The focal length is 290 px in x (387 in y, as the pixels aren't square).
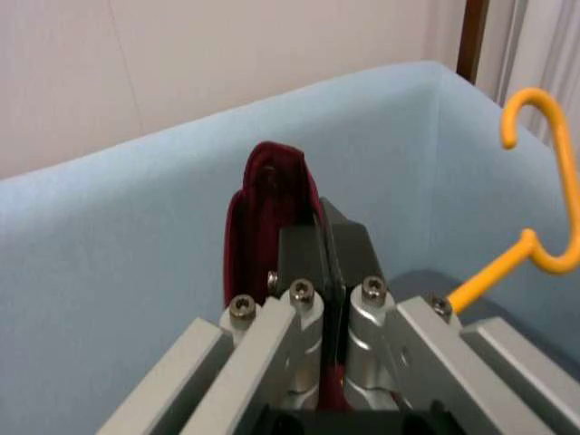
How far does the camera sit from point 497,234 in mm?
591

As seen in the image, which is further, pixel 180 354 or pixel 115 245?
pixel 115 245

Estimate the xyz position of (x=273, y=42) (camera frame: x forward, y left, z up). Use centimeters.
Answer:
(59.2, 3.0, 26.9)

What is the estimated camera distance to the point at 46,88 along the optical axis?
1.457 ft

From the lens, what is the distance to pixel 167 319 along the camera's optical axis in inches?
20.22

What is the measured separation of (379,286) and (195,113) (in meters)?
0.55

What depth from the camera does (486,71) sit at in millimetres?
948

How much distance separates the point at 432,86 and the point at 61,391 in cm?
82.7

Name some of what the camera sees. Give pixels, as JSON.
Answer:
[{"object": "hanger hook", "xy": [570, 181]}]

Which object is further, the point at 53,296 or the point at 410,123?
the point at 410,123

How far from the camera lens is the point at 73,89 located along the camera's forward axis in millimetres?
463

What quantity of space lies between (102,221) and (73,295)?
0.10 metres

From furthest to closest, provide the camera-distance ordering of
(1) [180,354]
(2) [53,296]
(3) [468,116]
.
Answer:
(3) [468,116]
(2) [53,296]
(1) [180,354]

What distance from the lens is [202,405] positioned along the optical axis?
0.195 feet

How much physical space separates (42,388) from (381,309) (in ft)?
1.92

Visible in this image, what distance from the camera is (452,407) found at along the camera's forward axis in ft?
0.20

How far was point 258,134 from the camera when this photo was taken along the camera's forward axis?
20.35 inches

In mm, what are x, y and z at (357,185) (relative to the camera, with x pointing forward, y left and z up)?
(613, -146, 53)
